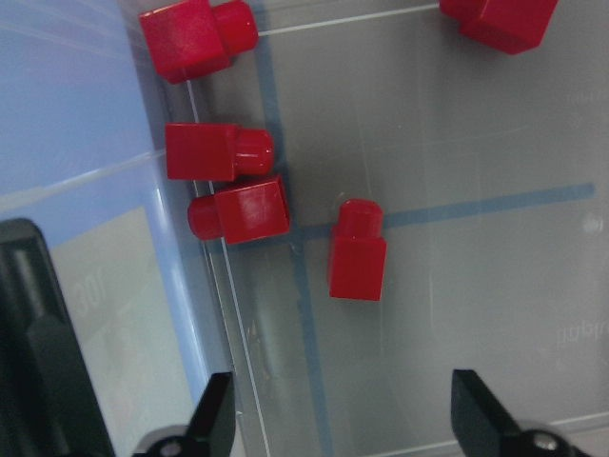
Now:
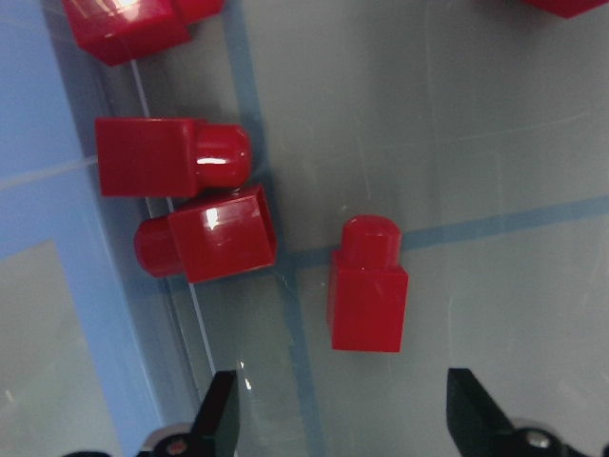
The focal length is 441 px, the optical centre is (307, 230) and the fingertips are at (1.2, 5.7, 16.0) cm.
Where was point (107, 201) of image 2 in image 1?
[170, 183]
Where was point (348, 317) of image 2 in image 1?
[341, 273]
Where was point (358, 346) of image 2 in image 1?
[348, 294]
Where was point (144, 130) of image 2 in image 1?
[199, 133]
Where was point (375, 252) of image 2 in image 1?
[363, 226]
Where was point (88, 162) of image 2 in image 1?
[157, 154]
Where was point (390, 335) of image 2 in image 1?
[372, 287]
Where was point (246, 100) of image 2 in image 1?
[270, 111]
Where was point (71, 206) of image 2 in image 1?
[148, 186]
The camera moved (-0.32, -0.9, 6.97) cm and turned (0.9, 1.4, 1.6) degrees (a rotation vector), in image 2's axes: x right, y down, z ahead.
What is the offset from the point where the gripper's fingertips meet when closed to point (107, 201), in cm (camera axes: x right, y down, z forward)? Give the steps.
Match in image 1: (170, 183)
Lens distortion: small
With the camera's turn undone = (170, 183) rotated by (-0.9, -1.4, -1.6) degrees = (157, 194)
Parallax in x = 157 - 107 = 50 px
Pixels from centre = 157 - 307 = -150 px
Depth = (focal length * move right - pixels from centre * move ahead) / parallax = (441 * (-0.32) - (-150) * 6.97) / 50 = (-141.12 - (-1045.5)) / 50 = 904.38 / 50 = 18.1 cm
Right of the camera = (x - centre x) * depth / focal length = (107 - 307) * 18.1 / 441 = -8.2 cm
Down from the camera = (y - centre y) * depth / focal length = (201 - 230) * 18.1 / 441 = -1.2 cm
Offset = (right, down, depth) - fingertips = (-8.2, -1.2, 18.1) - (1.2, 5.7, 16.0) = (-9.4, -6.9, 2.1) cm
Between the fingers? no
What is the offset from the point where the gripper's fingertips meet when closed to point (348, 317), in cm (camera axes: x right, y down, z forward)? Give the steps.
Match in image 1: (341, 273)
Lens distortion: small
With the camera's turn undone = (341, 273) rotated by (-0.9, -1.4, -1.6) degrees = (332, 279)
Parallax in y = 279 - 317 = -38 px
Pixels from centre = 279 - 230 = 49 px
Depth = (focal length * move down - pixels from centre * move ahead) / parallax = (441 * (-0.9) - 49 * 6.97) / (-38) = (-396.9 - 341.53) / (-38) = -738.43 / (-38) = 19.4 cm
Right of the camera = (x - centre x) * depth / focal length = (348 - 307) * 19.4 / 441 = 1.8 cm
Down from the camera = (y - centre y) * depth / focal length = (317 - 230) * 19.4 / 441 = 3.8 cm
Offset = (right, down, depth) - fingertips = (1.8, 3.8, 19.4) - (1.2, 5.7, 16.0) = (0.6, -1.9, 3.4) cm
Between the fingers? no
